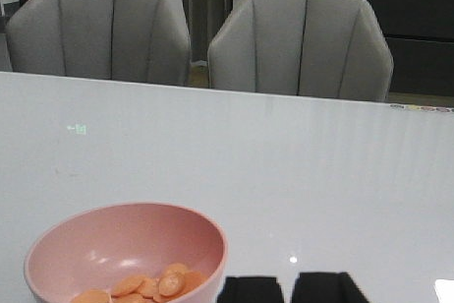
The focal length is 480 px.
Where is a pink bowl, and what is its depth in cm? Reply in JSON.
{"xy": [103, 245], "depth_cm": 38.3}
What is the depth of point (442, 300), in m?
0.40
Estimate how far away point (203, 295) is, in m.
0.31
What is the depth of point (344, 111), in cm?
83.0
